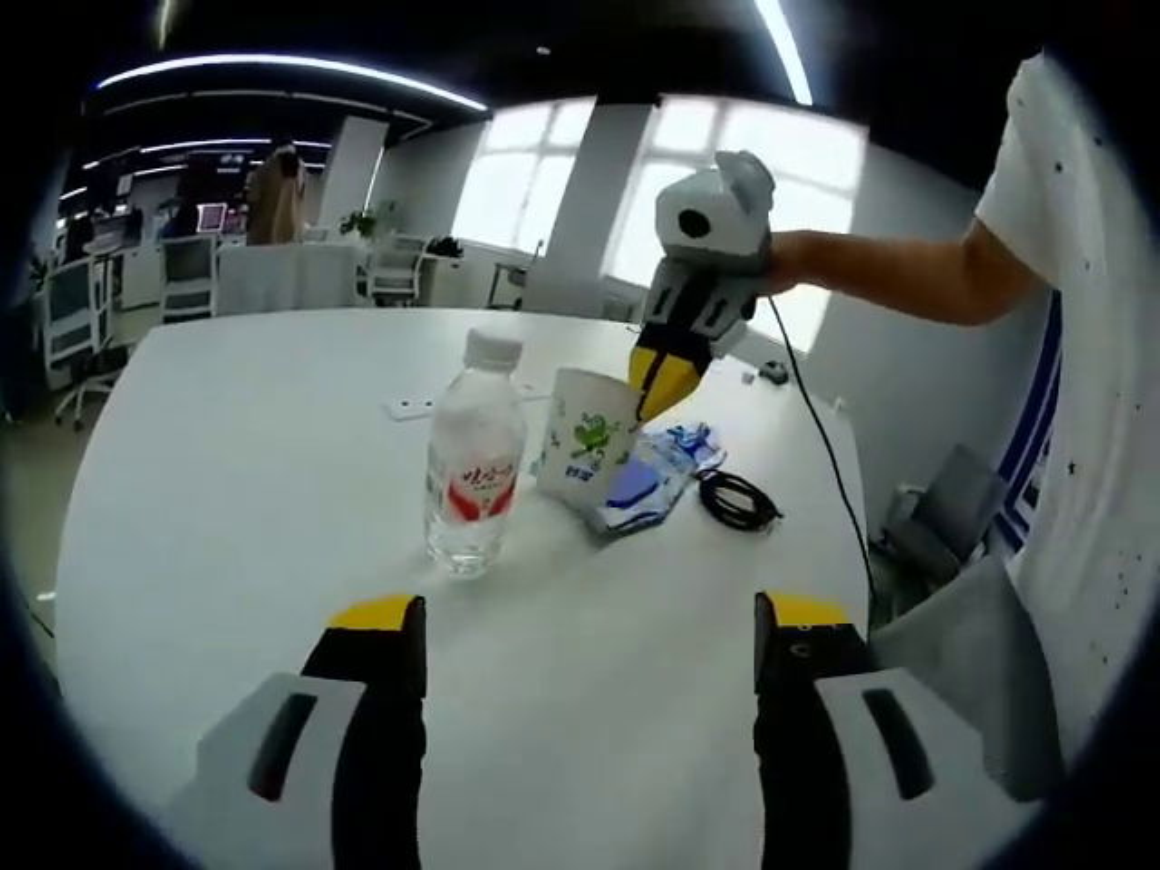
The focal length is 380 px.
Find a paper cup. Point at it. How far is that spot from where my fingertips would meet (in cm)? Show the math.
Where the fingertips would meet: at (583, 578), depth ≈ 12.4 cm
Paper cup: at (589, 434), depth ≈ 23.9 cm
Forward = object depth − fingertip depth = 23.9 − 12.4 = 11.5 cm
Right of the fingertips ≈ 0.2 cm
Down from the fingertips ≈ -4.9 cm
Total distance = √(forward² + right² + down²) = √(11.5² + 0.2² + (-4.9)²) = 12.5 cm
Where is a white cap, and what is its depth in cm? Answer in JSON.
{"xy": [493, 352], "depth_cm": 19.7}
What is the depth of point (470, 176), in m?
3.736
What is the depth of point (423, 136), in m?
4.196
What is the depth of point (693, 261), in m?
0.257
